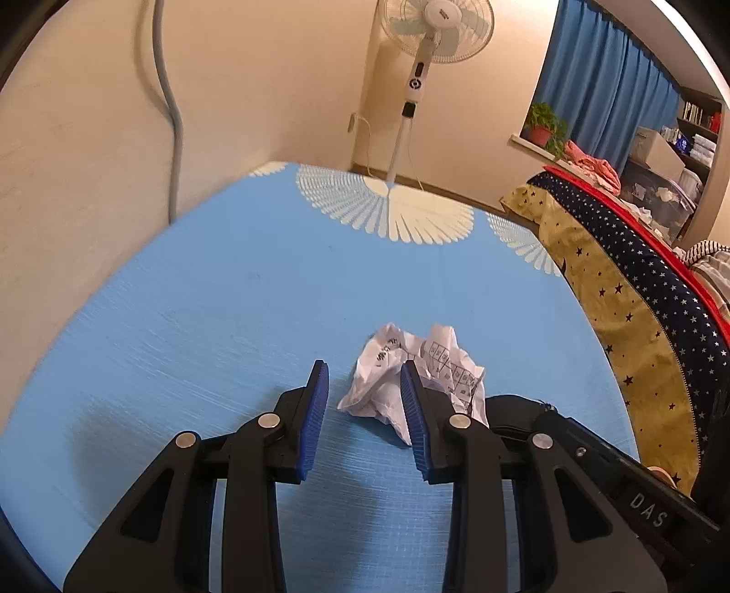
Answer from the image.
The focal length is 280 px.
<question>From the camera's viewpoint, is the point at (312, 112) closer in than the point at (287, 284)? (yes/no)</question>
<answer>no</answer>
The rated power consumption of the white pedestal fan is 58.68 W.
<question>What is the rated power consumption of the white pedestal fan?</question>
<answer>The rated power consumption of the white pedestal fan is 58.68 W.</answer>
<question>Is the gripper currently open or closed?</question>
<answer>The gripper is open.</answer>
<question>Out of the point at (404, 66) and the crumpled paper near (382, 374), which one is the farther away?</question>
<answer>the point at (404, 66)</answer>
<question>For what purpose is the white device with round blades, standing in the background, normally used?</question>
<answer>It is an electric fan, which is normally used to circulate air and cool a room.</answer>
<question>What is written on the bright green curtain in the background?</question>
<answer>The curtain in the background is blue rather than green, and no writing is visible on it.</answer>
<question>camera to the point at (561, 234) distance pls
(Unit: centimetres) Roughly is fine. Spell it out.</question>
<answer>sixty-one centimetres</answer>
